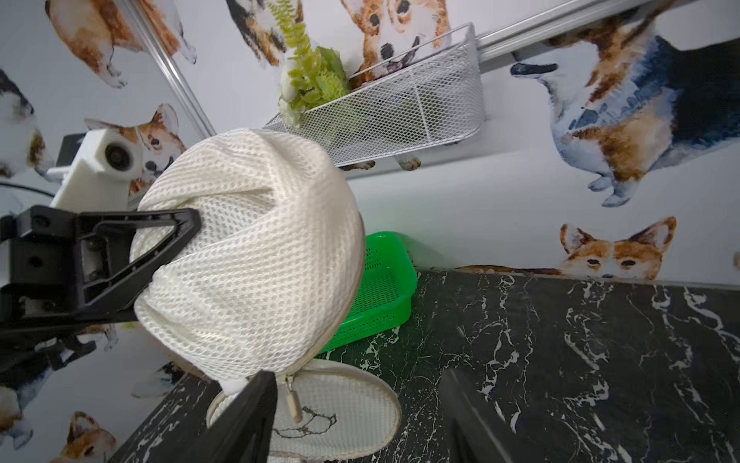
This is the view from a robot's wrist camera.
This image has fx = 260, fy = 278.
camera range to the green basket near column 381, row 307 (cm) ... 51
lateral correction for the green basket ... right
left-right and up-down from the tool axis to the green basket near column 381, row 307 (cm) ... right 4, then down 26
